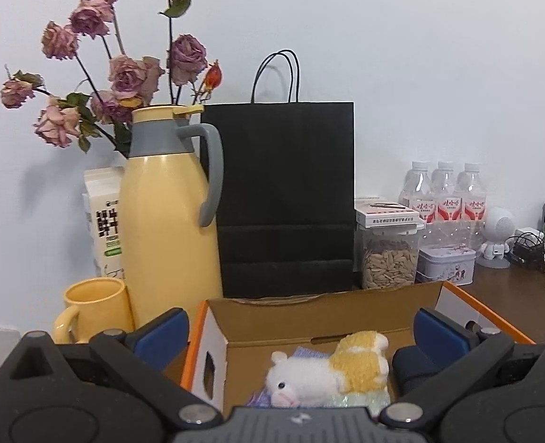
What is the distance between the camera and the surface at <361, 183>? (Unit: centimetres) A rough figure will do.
The z-distance from the camera to the surface at <361, 183> is 68 centimetres.
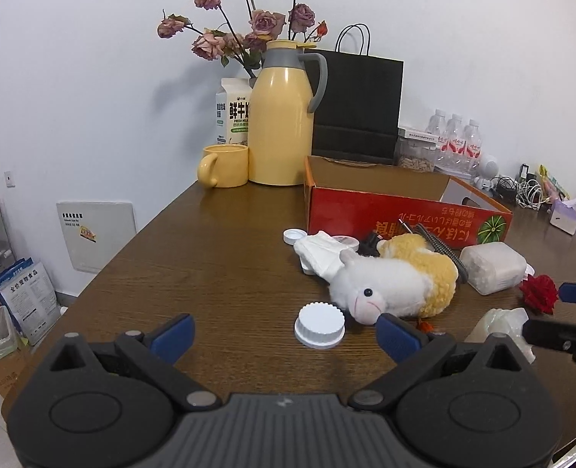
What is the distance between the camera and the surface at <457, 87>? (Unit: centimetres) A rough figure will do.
The z-distance from the camera to the surface at <457, 87> is 68 centimetres.
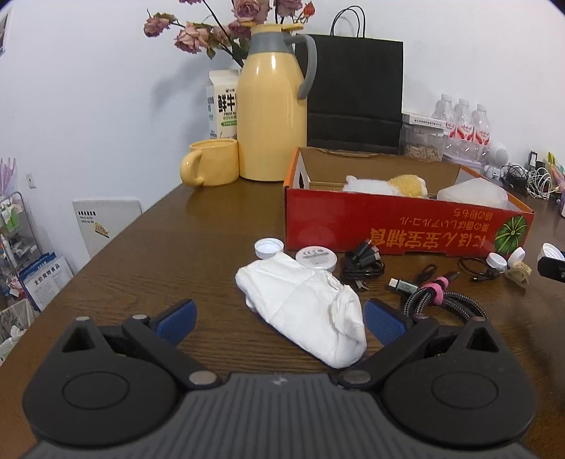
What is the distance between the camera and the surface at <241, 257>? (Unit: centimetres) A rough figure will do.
The z-distance from the camera to the surface at <241, 257> is 27 centimetres.
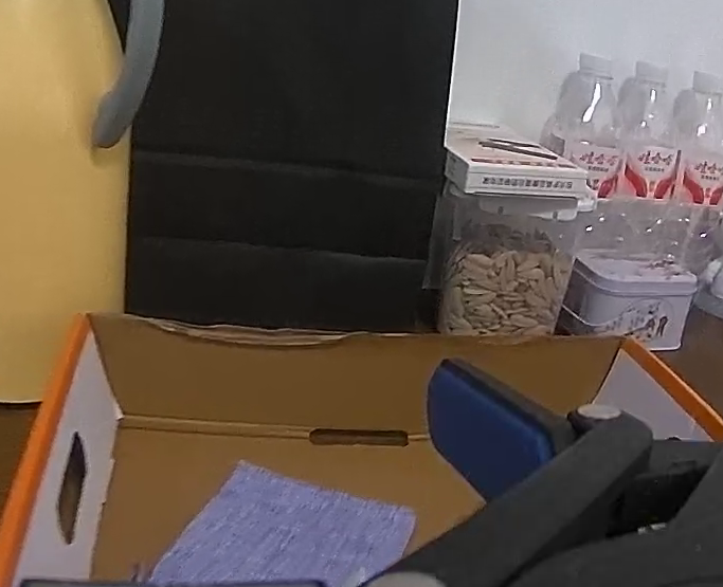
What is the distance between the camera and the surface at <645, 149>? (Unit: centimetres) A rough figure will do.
The z-distance from the camera to the surface at <645, 149> is 68 centimetres.
